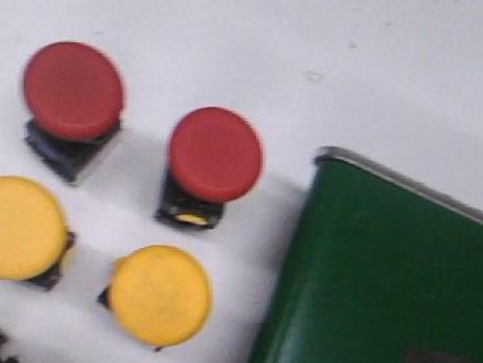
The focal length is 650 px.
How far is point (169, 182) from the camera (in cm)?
28.4
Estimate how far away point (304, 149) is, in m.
0.34
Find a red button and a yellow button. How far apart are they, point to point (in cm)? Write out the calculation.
Red button: pixel (73, 89), depth ~ 24.3 cm
Yellow button: pixel (161, 293), depth ~ 23.8 cm
Offset in the image plane ~ 8.3 cm
Depth offset = 24.3 - 23.8 = 0.5 cm
Total distance = sqrt(offset in the image plane**2 + depth offset**2) = sqrt(8.3**2 + 0.5**2) = 8.3 cm
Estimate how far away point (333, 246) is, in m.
0.26
